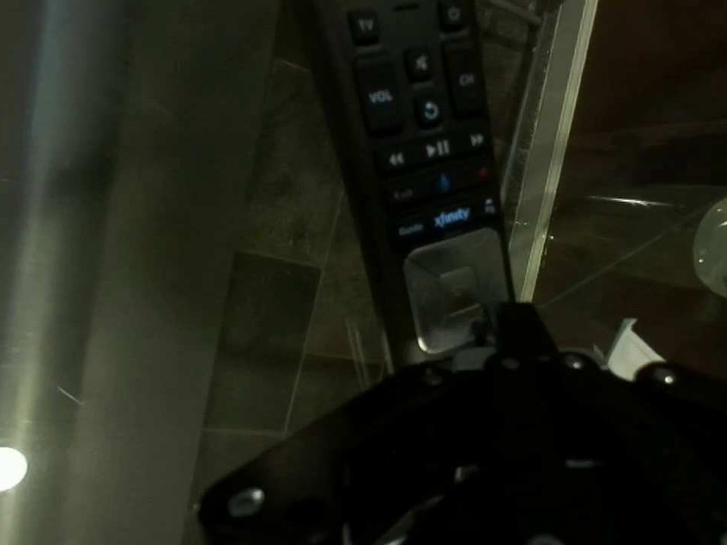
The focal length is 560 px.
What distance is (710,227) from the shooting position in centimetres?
23.3

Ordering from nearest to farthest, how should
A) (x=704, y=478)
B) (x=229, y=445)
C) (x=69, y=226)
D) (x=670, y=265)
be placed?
(x=704, y=478)
(x=69, y=226)
(x=229, y=445)
(x=670, y=265)

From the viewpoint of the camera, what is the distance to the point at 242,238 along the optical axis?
17.8 centimetres

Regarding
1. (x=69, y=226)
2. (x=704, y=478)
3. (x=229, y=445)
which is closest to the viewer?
(x=704, y=478)

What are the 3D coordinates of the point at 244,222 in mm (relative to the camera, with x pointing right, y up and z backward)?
(-37, 16, -178)

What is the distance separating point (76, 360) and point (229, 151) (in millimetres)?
76

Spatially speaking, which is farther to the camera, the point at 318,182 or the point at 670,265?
the point at 670,265

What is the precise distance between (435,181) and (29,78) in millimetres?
110

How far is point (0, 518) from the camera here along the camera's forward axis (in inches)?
6.80

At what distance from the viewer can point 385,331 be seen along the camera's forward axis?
17.3cm

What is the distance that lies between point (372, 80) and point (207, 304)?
85mm

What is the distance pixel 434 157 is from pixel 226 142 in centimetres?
6.3

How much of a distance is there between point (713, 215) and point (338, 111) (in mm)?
182

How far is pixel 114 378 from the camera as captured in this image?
0.572ft

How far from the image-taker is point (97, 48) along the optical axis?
0.157 meters

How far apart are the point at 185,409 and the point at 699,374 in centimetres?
14.7

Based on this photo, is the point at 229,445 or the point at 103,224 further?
the point at 229,445

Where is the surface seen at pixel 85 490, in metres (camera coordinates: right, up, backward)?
(-0.085, -0.067, -0.178)

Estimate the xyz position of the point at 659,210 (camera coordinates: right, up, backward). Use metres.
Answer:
(0.147, 0.031, -0.264)

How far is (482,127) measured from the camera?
0.160 m

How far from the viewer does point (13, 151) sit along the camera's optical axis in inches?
6.11

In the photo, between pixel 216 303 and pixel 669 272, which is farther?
pixel 669 272

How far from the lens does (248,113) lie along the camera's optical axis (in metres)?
0.172
